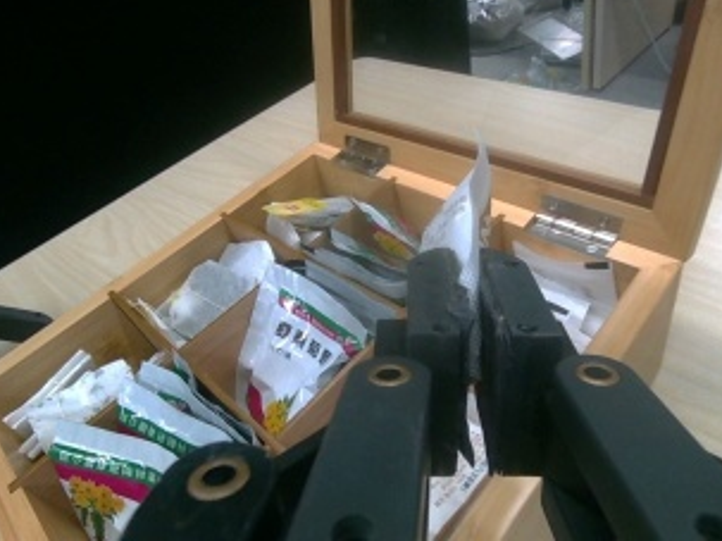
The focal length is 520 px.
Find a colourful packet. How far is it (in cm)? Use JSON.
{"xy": [110, 463], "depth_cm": 18.8}
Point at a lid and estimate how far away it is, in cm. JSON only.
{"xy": [587, 153], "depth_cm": 23.2}
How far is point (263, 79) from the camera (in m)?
0.881
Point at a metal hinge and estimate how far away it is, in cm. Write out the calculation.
Pixel: (573, 225)
Edges: (539, 214), (616, 240)
Apparent size = sqrt((616 - 539)**2 + (240 - 214)**2) = 81 px
Actual size ~ 3.6 cm
Distance = focal length * actual size / apparent size = 520 * 3.6 / 81 = 23.1 cm
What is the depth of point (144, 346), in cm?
26.9
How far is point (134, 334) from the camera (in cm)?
26.7
